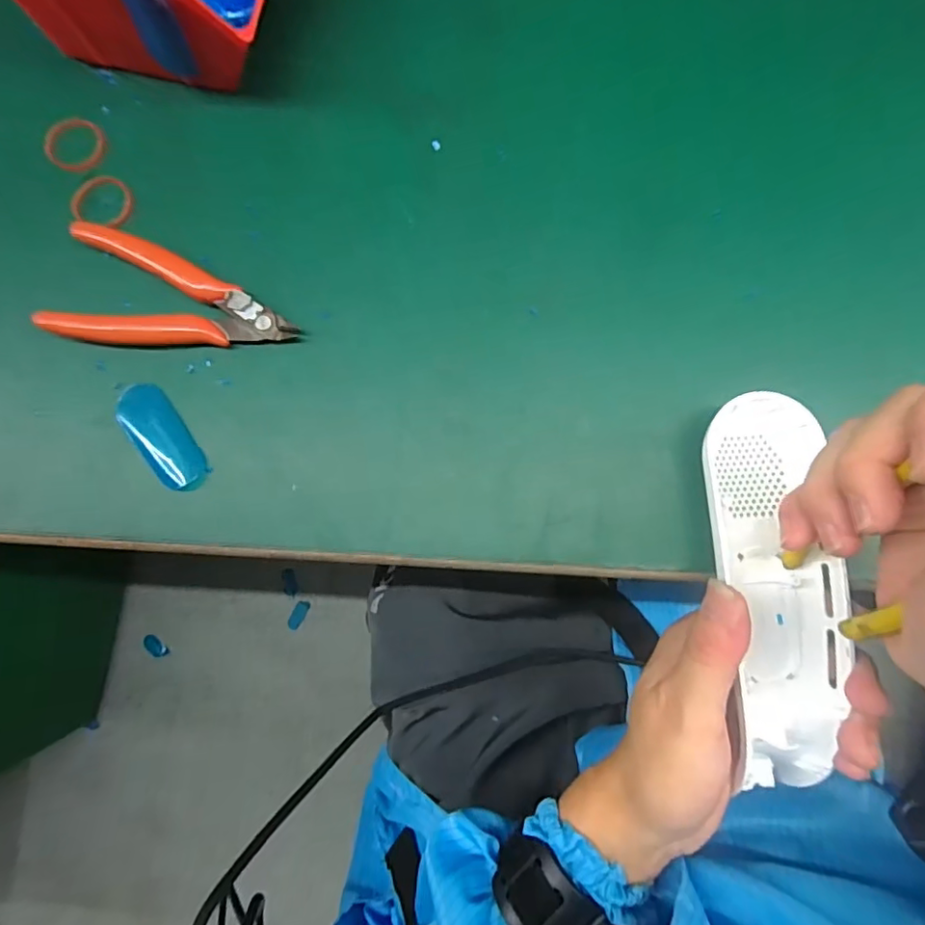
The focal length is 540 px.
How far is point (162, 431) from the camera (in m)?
0.258
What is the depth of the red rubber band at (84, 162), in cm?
28.0
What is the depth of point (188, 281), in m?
0.252
